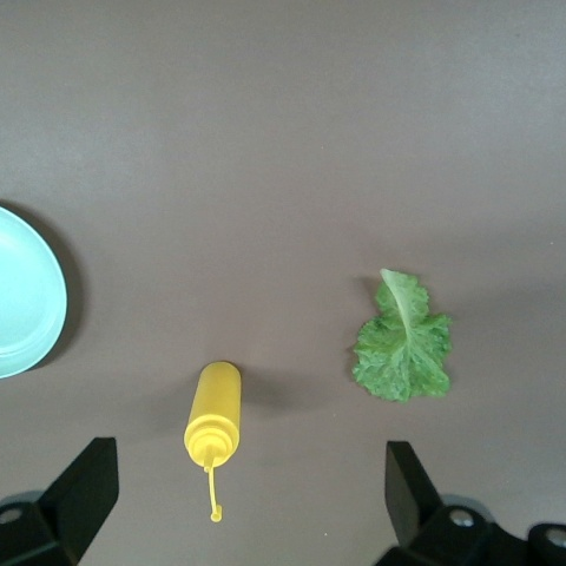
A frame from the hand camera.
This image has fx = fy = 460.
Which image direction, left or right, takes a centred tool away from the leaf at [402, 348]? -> left
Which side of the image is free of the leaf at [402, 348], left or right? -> left
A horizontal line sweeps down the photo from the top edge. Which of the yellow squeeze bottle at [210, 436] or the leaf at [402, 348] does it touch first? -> the leaf
